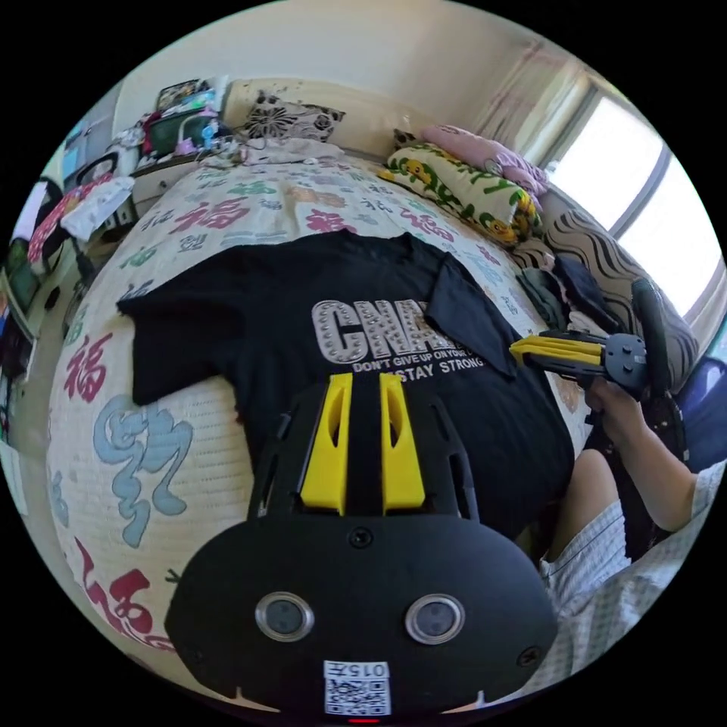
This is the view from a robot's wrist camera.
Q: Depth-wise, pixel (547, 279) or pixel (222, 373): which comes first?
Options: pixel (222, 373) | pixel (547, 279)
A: pixel (222, 373)
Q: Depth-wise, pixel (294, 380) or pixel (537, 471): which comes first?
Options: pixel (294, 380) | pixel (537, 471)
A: pixel (294, 380)
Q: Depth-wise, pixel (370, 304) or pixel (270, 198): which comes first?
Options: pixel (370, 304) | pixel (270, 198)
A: pixel (370, 304)
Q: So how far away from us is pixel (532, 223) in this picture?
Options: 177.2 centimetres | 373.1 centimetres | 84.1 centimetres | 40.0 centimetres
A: 84.1 centimetres
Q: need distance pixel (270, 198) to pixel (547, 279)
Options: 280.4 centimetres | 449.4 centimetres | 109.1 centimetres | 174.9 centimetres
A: 109.1 centimetres
